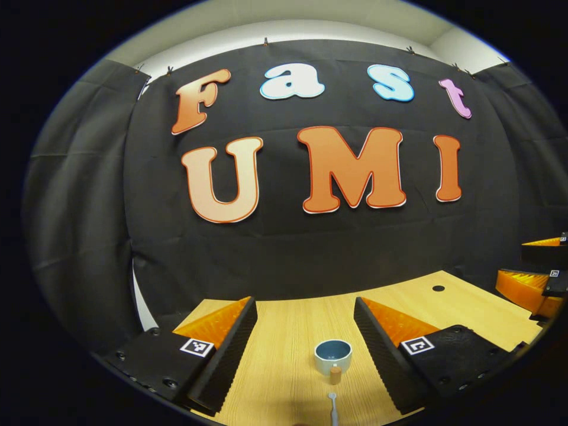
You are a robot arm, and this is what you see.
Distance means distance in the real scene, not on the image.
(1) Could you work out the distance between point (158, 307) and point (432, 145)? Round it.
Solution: 142 cm
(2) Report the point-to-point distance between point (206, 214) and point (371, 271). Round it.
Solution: 64 cm
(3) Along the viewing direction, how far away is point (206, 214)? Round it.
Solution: 64 cm
